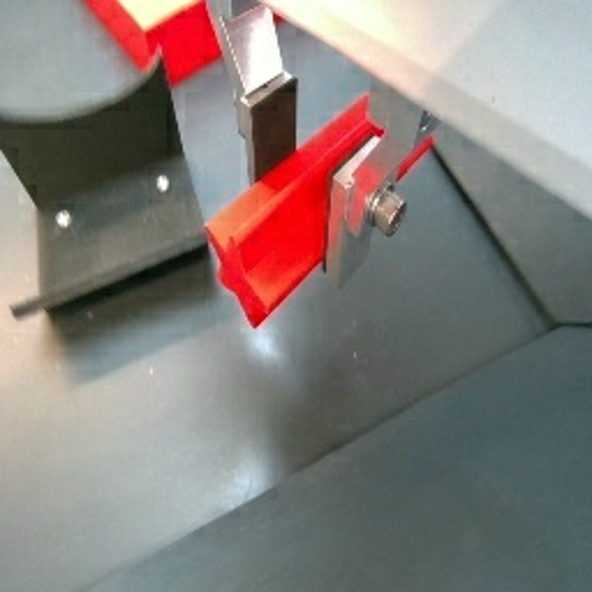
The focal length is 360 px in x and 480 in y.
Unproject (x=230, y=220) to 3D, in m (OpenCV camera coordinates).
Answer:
(-0.022, -0.021, 0.135)

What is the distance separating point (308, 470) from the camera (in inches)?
7.83

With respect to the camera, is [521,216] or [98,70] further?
[98,70]

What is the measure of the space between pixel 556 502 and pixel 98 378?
0.811 ft

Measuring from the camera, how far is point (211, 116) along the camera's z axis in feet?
1.109

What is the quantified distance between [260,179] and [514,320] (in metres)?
0.205

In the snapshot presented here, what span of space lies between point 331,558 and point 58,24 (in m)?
0.486

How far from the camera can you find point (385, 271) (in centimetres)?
26.7

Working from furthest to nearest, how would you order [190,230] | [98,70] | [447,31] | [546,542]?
[98,70], [190,230], [546,542], [447,31]

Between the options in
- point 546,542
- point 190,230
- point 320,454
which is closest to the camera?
point 546,542

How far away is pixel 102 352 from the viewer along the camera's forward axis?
23.9cm

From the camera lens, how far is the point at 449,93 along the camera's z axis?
65 mm

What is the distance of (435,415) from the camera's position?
0.668 feet

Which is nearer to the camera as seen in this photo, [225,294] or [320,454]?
[320,454]

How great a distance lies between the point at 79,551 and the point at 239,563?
3.74 inches

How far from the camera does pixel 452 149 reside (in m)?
0.301

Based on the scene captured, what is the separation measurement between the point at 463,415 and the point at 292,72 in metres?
0.292

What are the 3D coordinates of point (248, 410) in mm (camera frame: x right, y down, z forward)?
(-25, 53, 225)

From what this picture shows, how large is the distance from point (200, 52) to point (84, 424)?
0.924 feet

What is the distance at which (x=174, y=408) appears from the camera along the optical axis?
0.225m

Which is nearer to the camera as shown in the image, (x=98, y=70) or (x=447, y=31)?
(x=447, y=31)

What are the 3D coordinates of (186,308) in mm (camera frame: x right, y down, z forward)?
(-73, 7, 254)

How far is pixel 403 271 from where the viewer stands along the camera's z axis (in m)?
0.268
